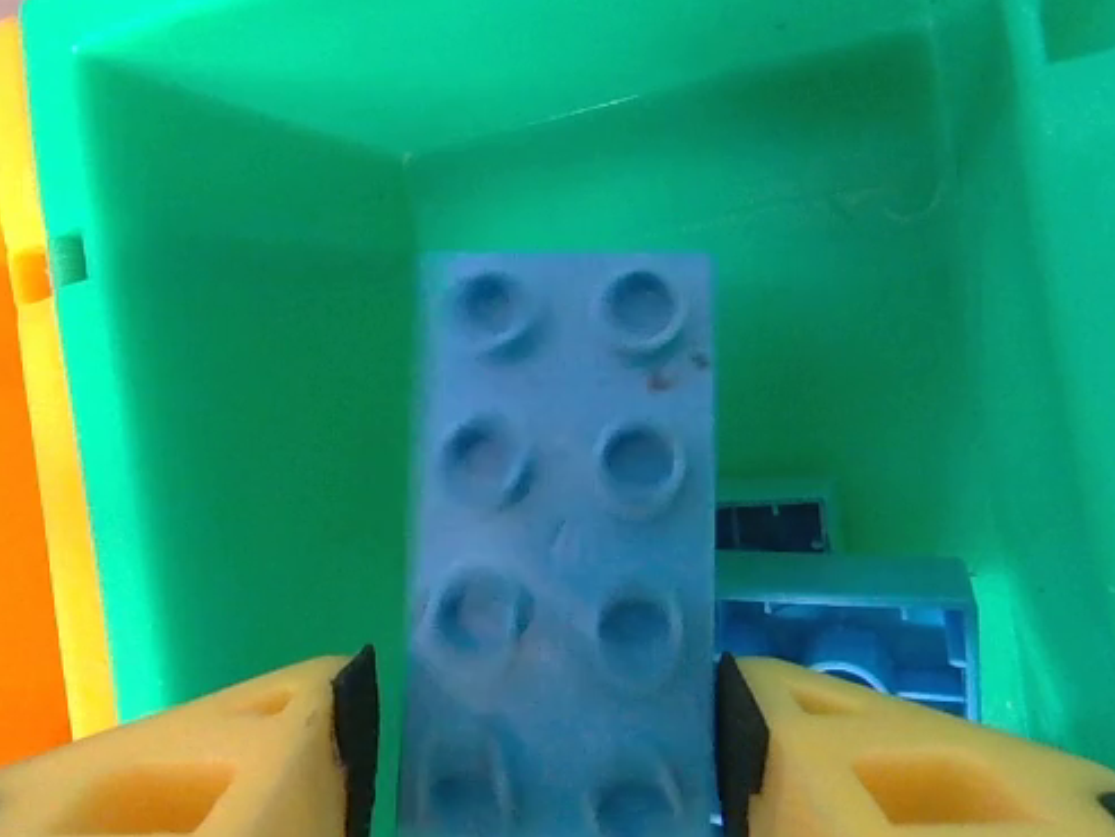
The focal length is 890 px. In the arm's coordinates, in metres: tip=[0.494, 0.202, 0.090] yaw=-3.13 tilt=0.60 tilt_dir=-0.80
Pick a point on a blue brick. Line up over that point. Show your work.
Blue brick: at (559, 496)
Where the gripper would land: (544, 703)
Offset right in the picture ≈ 0.003 m
Offset up in the picture ≈ 0.022 m
Picture right, in the arm's axes = (cos(yaw), sin(yaw)) = (cos(-3.13), sin(-3.13)) = (-1.000, -0.012)
Picture up, in the arm's axes = (-sin(yaw), cos(yaw)) = (0.012, -1.000)
Move = offset right × picture right + offset up × picture up = 0.003 × (-1.000, -0.012) + 0.022 × (0.012, -1.000) = (-0.003, -0.022) m
Goal = tip + move = (0.494, 0.202) + (-0.003, -0.022) = (0.491, 0.180) m
Distance to move = √((-0.003)² + (-0.022)²) = 0.022 m
Lined up to begin with (within 0.02 m)? 0.022 ≥ 0.02, so no
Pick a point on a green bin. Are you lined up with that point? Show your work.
Green bin: at (202, 268)
Where the gripper would land: (544, 703)
Offset right in the picture ≈ -0.057 m
Offset up in the picture ≈ 0.049 m
Picture right, in the arm's axes = (cos(yaw), sin(yaw)) = (cos(-3.13), sin(-3.13)) = (-1.000, -0.012)
Picture up, in the arm's axes = (-sin(yaw), cos(yaw)) = (0.012, -1.000)
Move = offset right × picture right + offset up × picture up = -0.057 × (-1.000, -0.012) + 0.049 × (0.012, -1.000) = (0.058, -0.048) m
Goal = tip + move = (0.494, 0.202) + (0.058, -0.048) = (0.552, 0.154) m
Distance to move = √(0.058² + (-0.048)²) = 0.075 m
Lined up (within 0.02 m)? 0.075 ≥ 0.02, so no
